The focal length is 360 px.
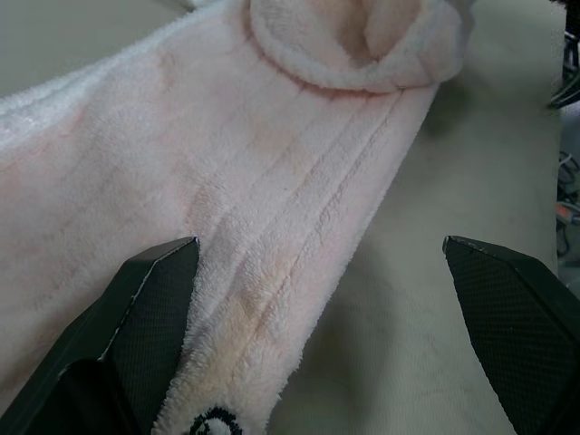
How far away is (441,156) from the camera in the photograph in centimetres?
15.7

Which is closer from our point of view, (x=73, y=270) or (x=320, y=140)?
(x=73, y=270)

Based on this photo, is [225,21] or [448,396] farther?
[225,21]

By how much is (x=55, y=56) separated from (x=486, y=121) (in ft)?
0.650

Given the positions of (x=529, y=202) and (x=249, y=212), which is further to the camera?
(x=529, y=202)

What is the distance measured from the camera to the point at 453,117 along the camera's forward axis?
0.582 feet

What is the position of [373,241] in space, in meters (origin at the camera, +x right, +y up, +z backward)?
(0.028, -0.008, -0.122)

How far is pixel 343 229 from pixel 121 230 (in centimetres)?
6.3

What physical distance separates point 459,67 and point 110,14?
15.4cm

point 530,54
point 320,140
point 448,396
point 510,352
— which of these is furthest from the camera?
point 530,54

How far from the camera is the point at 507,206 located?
6.05 inches

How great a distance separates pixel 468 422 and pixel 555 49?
29.6 centimetres

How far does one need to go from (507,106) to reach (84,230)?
0.714 ft

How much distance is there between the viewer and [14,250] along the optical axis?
0.285ft

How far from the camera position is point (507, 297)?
2.84 inches

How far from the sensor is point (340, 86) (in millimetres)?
144

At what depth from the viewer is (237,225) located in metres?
0.102

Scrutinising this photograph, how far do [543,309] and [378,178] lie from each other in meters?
0.072

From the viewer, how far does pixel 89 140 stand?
105mm

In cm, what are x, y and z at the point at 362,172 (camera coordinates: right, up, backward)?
(2.5, 1.6, -12.4)

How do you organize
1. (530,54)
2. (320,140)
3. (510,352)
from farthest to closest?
(530,54) > (320,140) > (510,352)

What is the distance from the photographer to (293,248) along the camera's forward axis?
3.98 inches

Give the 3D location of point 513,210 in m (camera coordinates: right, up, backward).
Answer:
(0.096, 0.004, -0.153)
